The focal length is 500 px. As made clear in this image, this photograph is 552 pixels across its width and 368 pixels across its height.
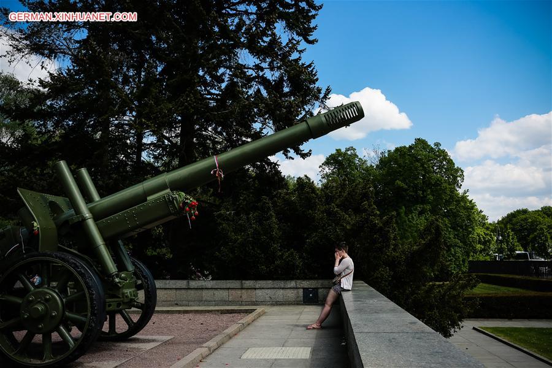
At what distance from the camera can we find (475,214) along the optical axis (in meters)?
49.2

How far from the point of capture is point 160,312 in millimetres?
12273

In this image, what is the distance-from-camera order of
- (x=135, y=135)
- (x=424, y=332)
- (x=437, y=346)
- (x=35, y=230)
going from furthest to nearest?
1. (x=135, y=135)
2. (x=35, y=230)
3. (x=424, y=332)
4. (x=437, y=346)

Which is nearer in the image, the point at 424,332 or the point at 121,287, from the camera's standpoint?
the point at 424,332

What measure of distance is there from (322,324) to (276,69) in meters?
11.2

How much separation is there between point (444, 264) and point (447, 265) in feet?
1.57

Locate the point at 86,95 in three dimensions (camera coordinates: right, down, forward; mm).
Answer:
(-5987, -2804, 15742)

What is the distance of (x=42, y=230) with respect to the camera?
6.64m

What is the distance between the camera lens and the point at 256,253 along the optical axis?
14.0 meters

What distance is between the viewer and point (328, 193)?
15.9 m

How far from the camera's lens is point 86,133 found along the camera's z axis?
56.6 feet

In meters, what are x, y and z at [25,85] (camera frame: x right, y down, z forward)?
(-9.75, -3.83, 19.36)

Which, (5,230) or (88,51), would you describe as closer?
(5,230)

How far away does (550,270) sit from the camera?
39.3 m

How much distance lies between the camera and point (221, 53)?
647 inches

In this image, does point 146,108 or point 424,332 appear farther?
point 146,108

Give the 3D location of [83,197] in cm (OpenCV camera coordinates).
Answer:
(-281, 20, 726)

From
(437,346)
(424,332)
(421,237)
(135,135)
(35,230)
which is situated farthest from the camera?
(135,135)

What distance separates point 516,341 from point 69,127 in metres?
17.1

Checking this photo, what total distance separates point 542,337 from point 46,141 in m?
19.1

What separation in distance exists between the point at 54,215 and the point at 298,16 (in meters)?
13.6

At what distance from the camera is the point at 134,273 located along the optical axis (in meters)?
8.13

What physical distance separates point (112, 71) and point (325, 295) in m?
9.71
